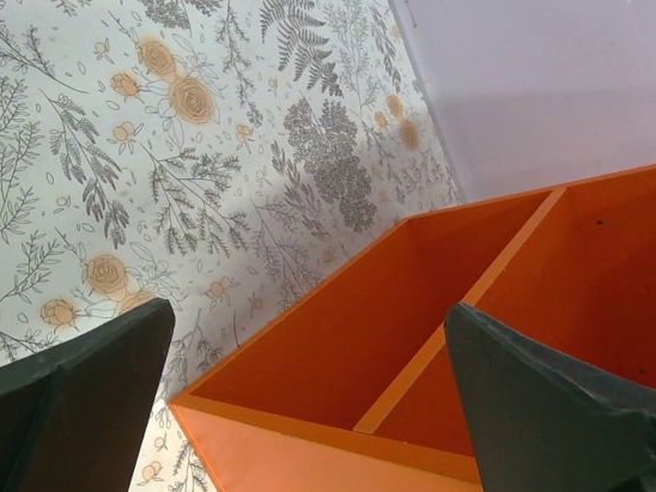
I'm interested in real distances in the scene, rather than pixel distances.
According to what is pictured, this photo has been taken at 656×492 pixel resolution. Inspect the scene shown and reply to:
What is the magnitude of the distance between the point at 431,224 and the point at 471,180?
0.622ft

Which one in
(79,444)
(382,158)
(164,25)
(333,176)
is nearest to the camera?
(79,444)

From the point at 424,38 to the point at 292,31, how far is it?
23.5cm

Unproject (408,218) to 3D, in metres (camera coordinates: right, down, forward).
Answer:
(0.094, -0.032, 0.550)

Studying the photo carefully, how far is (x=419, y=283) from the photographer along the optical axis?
543 millimetres

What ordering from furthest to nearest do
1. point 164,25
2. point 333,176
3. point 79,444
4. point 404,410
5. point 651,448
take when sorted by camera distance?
point 333,176, point 164,25, point 404,410, point 79,444, point 651,448

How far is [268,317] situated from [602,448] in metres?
0.356

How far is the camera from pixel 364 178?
525 millimetres

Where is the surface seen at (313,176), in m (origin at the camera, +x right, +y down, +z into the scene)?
(-0.015, -0.069, 0.469)

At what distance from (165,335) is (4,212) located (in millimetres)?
206

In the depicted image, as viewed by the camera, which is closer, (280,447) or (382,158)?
(280,447)

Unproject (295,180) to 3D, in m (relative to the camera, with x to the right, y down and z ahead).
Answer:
(-0.032, -0.064, 0.453)

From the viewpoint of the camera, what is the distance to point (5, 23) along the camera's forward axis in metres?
0.295

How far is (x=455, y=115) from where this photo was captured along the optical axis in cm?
65.1

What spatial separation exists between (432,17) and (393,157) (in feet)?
0.668

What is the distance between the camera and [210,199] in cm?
38.4

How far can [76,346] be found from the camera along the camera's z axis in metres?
0.103

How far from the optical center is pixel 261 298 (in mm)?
407

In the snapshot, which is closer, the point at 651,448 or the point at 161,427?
the point at 651,448

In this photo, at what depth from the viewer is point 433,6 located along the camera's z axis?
1.985 feet

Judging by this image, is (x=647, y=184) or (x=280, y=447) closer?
(x=280, y=447)

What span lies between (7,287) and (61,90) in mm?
138

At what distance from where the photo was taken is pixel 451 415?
0.256 metres
